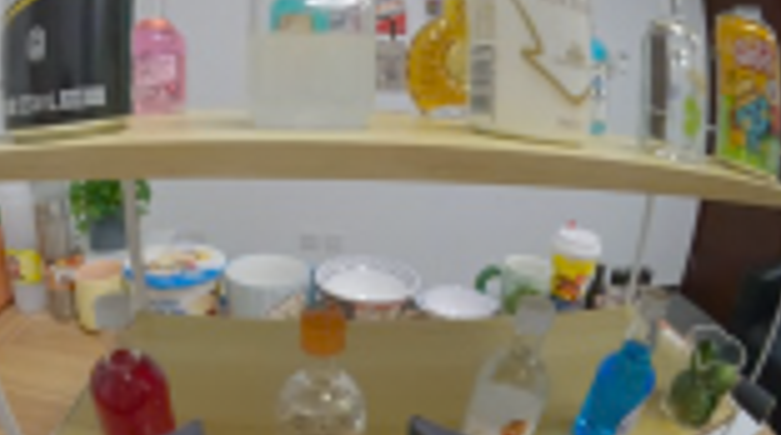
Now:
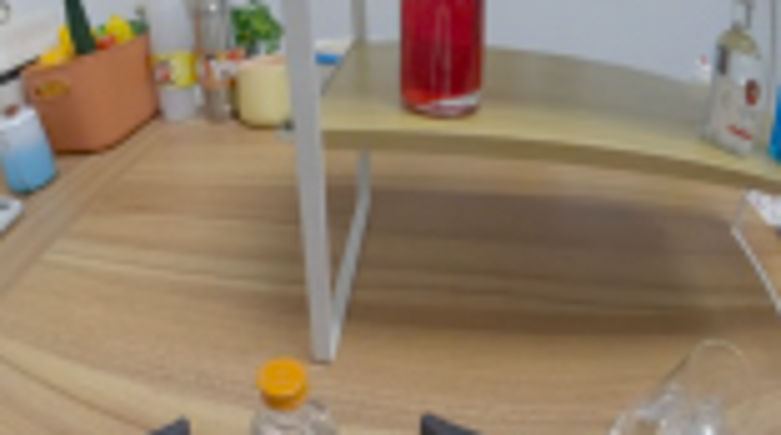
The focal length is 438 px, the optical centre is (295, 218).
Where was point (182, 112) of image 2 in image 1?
[32, 305]
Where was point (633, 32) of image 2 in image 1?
hidden
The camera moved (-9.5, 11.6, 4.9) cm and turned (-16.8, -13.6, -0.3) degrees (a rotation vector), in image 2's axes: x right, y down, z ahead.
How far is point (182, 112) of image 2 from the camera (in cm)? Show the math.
Match in image 1: (32, 305)
Lens distortion: too large to triangulate
Depth ≈ 67.9 cm
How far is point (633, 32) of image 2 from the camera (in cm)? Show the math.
Match in image 1: hidden, so can't triangulate
Depth ≈ 143.9 cm
